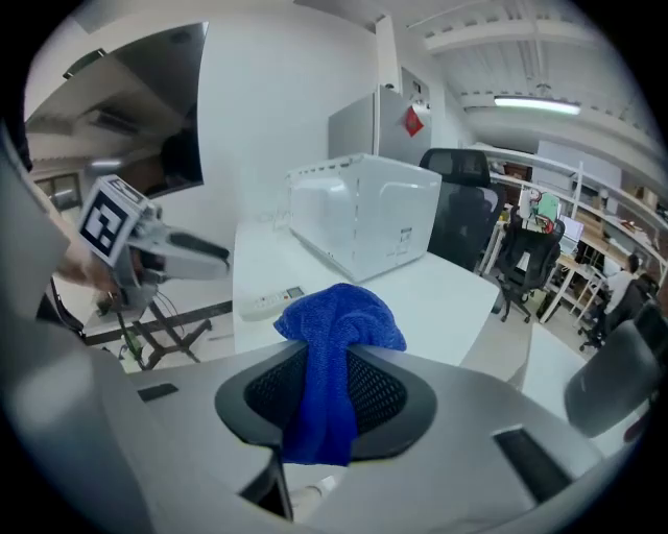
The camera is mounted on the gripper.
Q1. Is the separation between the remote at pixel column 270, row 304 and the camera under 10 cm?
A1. no

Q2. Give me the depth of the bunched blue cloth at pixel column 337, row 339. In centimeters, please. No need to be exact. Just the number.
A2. 10

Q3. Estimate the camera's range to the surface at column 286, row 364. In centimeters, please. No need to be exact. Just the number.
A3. 7

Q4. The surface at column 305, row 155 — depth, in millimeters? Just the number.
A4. 1000

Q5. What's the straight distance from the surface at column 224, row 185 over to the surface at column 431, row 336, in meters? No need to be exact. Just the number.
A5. 1.24

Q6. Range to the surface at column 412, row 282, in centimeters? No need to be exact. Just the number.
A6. 35

